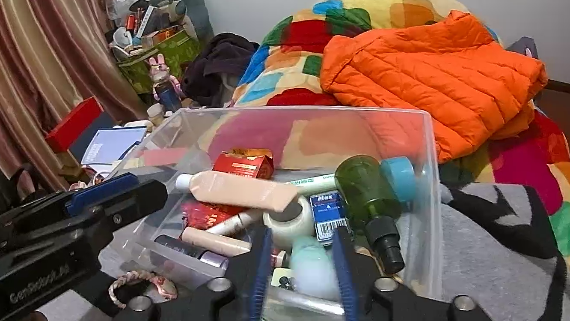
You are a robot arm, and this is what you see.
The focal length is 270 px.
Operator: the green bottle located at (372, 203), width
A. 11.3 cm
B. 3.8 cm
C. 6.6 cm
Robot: B
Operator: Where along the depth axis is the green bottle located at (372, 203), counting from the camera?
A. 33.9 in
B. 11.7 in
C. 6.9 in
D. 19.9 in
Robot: C
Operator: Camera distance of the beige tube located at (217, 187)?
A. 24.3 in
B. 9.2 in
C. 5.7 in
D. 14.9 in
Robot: B
